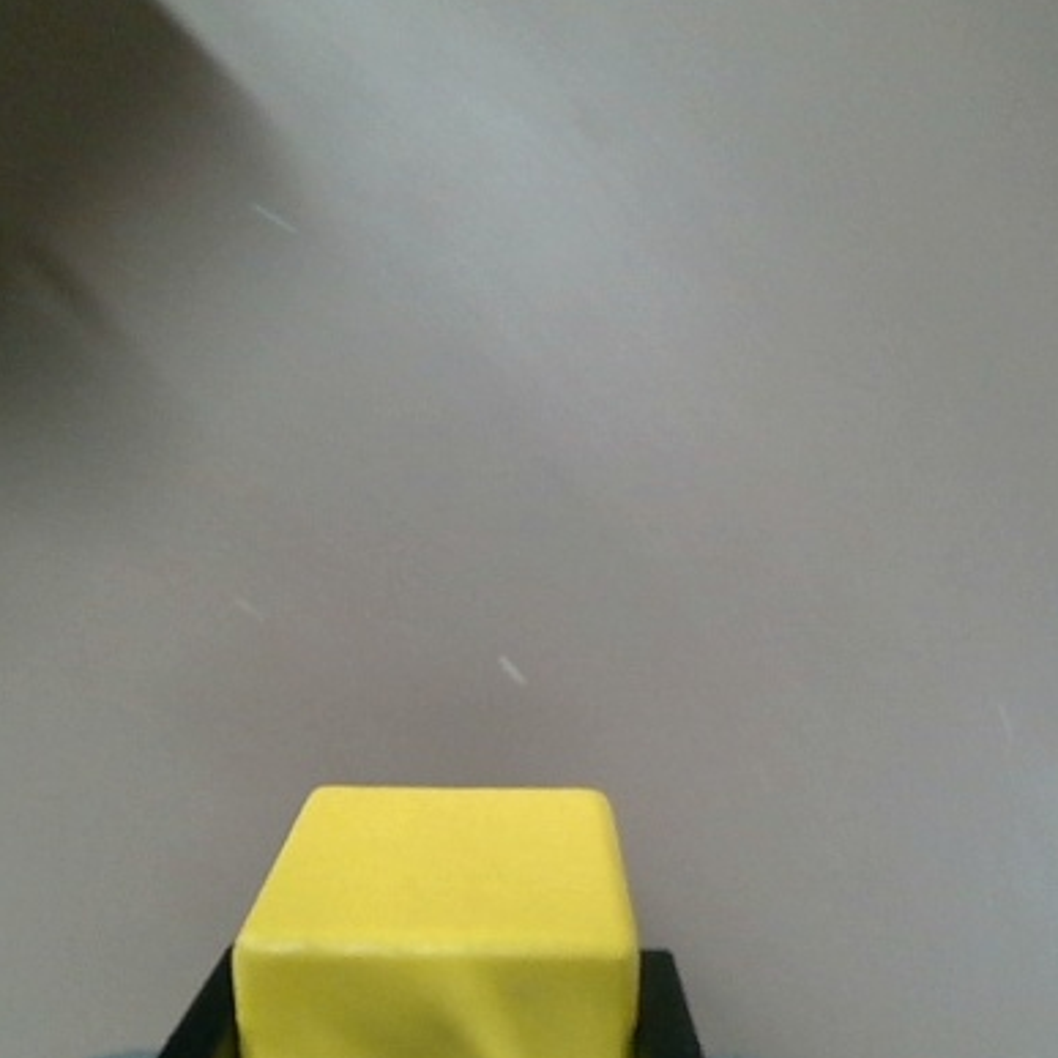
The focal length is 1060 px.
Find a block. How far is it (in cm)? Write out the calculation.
Location: (438, 952)
Opposite edges: (241, 1029), (632, 1029)
Span in pixels = 632 - 241 = 391 px
True span: about 4.9 cm
Distance = focal length * true span / span in pixels = 1060 * 4.9 / 391 = 13.3 cm
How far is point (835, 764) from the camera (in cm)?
41.0
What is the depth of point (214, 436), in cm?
39.6
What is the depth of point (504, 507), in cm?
39.8
